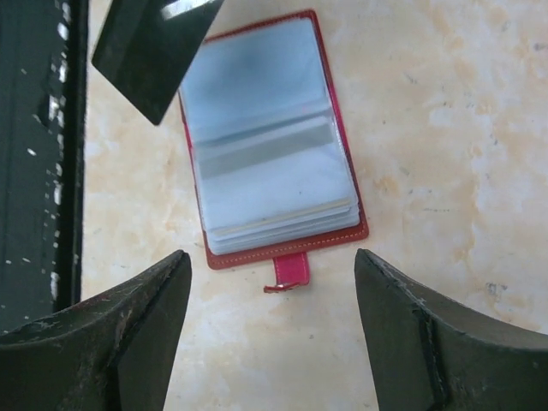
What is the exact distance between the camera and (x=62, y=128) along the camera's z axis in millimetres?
274

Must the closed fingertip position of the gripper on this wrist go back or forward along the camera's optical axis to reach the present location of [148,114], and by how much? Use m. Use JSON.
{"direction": "forward", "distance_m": 0.034}

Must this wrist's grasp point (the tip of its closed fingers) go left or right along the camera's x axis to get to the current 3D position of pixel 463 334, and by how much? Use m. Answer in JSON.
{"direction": "right", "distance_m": 0.038}

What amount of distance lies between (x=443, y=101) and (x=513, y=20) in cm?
7.0

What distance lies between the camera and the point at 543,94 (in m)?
0.224

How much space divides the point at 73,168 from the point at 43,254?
0.211 feet

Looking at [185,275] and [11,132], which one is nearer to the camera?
[185,275]

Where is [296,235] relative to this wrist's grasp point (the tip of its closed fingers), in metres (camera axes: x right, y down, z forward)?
(0.014, -0.004, 0.075)

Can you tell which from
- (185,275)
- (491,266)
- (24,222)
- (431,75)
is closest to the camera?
(185,275)

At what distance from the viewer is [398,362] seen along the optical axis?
9.7cm

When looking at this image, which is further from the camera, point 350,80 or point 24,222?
point 24,222

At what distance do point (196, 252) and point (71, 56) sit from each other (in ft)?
0.587

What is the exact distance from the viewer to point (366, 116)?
0.786 ft

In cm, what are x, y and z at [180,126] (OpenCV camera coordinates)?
(-6.5, -5.5, 25.9)

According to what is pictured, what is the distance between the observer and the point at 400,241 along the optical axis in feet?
0.743

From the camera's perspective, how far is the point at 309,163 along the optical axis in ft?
0.737

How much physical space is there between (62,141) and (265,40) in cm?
16.4

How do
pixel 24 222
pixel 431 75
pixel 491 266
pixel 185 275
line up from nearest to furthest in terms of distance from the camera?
pixel 185 275
pixel 491 266
pixel 431 75
pixel 24 222

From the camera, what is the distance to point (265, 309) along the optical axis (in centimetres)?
23.4

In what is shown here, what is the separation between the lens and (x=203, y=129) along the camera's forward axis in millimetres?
245

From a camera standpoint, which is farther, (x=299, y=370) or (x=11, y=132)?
(x=11, y=132)

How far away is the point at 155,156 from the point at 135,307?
184 millimetres

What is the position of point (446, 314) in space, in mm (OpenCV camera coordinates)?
(40, 25, 85)

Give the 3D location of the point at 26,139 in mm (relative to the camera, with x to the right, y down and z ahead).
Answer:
(-182, -48, 275)

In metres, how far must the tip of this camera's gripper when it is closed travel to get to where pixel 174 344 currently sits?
0.048

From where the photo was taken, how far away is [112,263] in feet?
0.835

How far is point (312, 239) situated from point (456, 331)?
0.156 m
